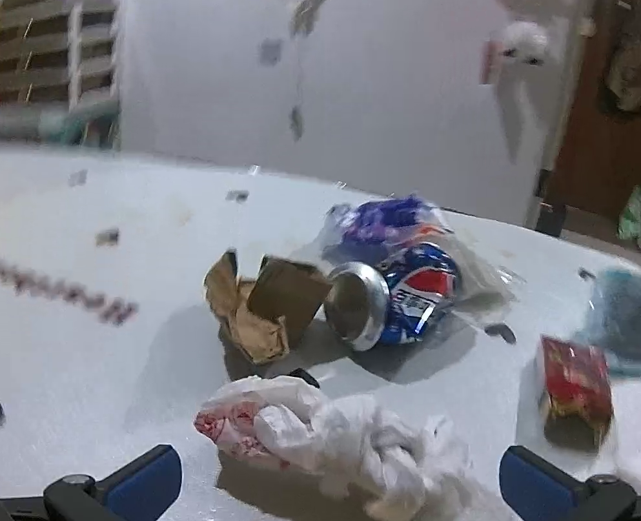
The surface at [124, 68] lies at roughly 118.7cm from the camera.
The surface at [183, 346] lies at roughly 34.2cm from the camera.
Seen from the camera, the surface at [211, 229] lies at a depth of 50.6cm.
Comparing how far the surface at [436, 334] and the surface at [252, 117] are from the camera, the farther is the surface at [252, 117].
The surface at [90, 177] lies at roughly 62.7cm from the camera.
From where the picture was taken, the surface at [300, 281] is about 33.8cm away.
